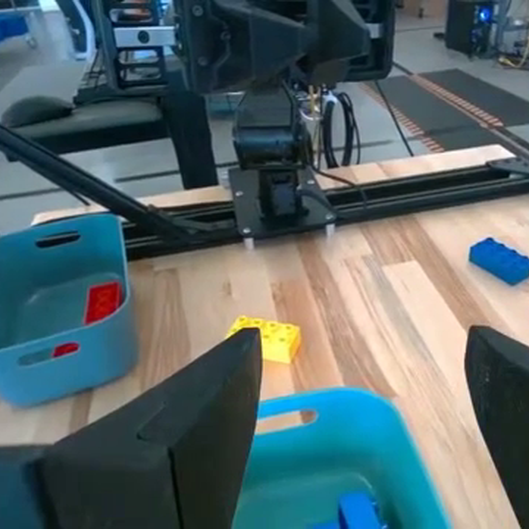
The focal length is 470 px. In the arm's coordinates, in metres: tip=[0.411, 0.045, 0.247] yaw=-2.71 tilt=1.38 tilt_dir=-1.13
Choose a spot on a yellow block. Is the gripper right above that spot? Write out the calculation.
Yellow block: at (278, 332)
Where the gripper would land: below the image
Error right in the image ≈ -0.068 m
Error up in the image ≈ 0.265 m
Image right, in the arm's axes = (cos(yaw), sin(yaw)) = (cos(-2.71), sin(-2.71)) = (-0.908, -0.418)
Image up, in the arm's axes = (-sin(yaw), cos(yaw)) = (0.418, -0.908)
Move = error right × image right + error up × image up = -0.068 × (-0.908, -0.418) + 0.265 × (0.418, -0.908) = (0.173, -0.212) m
New position = tip + move = (0.411, 0.045) + (0.173, -0.212) = (0.584, -0.167) m
Distance to move = √(0.173² + (-0.212)²) = 0.274 m
Lined up (within 0.02 m)? 0.274 ≥ 0.02, so no
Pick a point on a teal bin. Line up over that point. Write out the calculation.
Teal bin: at (53, 347)
Where the gripper would land: below the image
Error right in the image ≈ -0.243 m
Error up in the image ≈ 0.209 m
Image right, in the arm's axes = (cos(yaw), sin(yaw)) = (cos(-2.71), sin(-2.71)) = (-0.908, -0.418)
Image up, in the arm's axes = (-sin(yaw), cos(yaw)) = (0.418, -0.908)
Move = error right × image right + error up × image up = -0.243 × (-0.908, -0.418) + 0.209 × (0.418, -0.908) = (0.308, -0.088) m
New position = tip + move = (0.411, 0.045) + (0.308, -0.088) = (0.719, -0.043) m
Distance to move = √(0.308² + (-0.088)²) = 0.320 m
Lined up before moving (within 0.02 m)? 0.320 ≥ 0.02, so no
